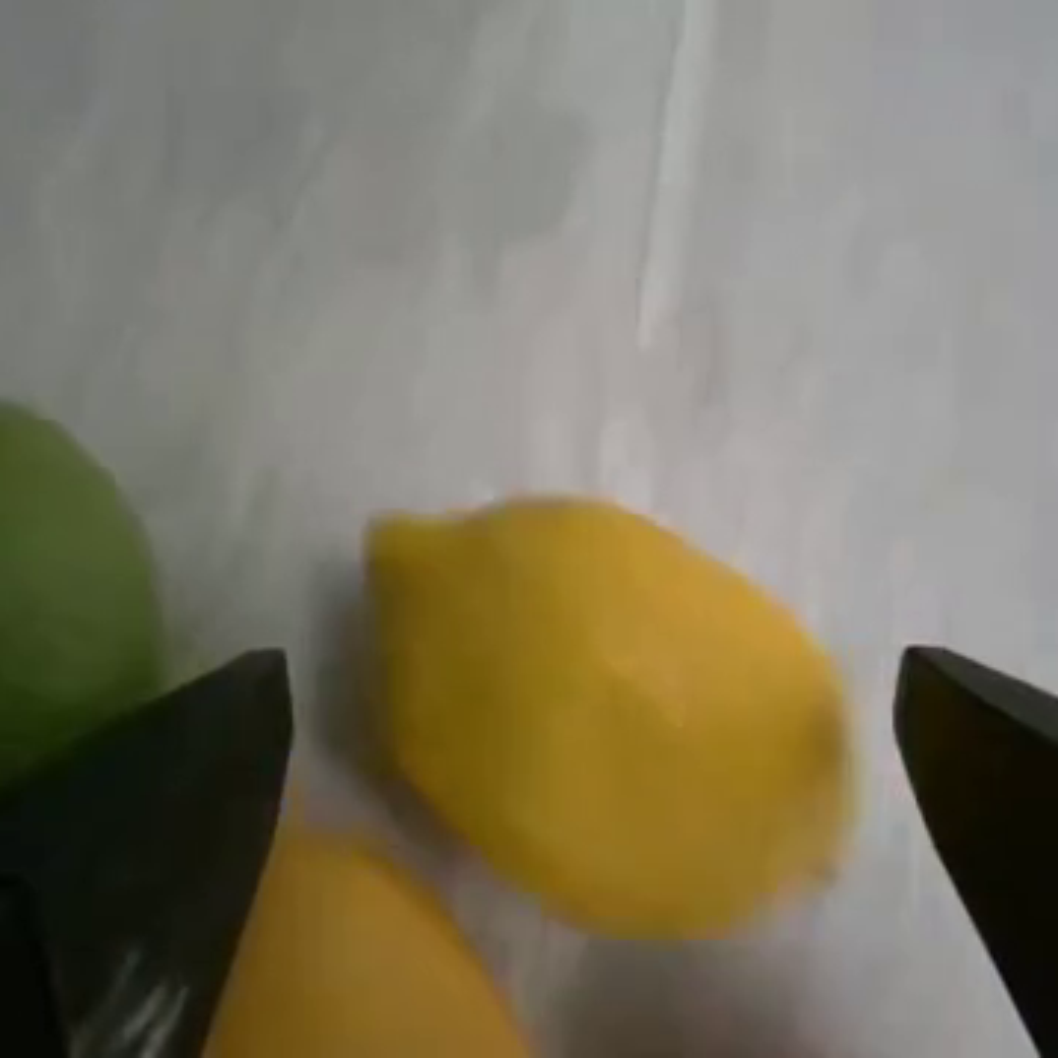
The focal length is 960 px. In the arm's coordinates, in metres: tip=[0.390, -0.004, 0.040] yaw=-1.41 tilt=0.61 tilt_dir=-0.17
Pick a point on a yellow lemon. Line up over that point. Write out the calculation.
Yellow lemon: at (598, 719)
Spot straight below the gripper: (588, 693)
Error right in the picture ≈ 0.001 m
Error up in the picture ≈ -0.003 m
Picture right, in the arm's axes = (cos(yaw), sin(yaw)) = (cos(-1.41), sin(-1.41)) = (0.160, -0.987)
Picture up, in the arm's axes = (-sin(yaw), cos(yaw)) = (0.987, 0.160)
Move = error right × picture right + error up × picture up = 0.001 × (0.160, -0.987) + (-0.003) × (0.987, 0.160) = (-0.003, -0.001) m
Goal = tip + move = (0.390, -0.004) + (-0.003, -0.001) = (0.387, -0.005) m
Length of the move = √((-0.003)² + (-0.001)²) = 0.003 m
Lined up already (within 0.02 m)? 0.003 < 0.02, so yes
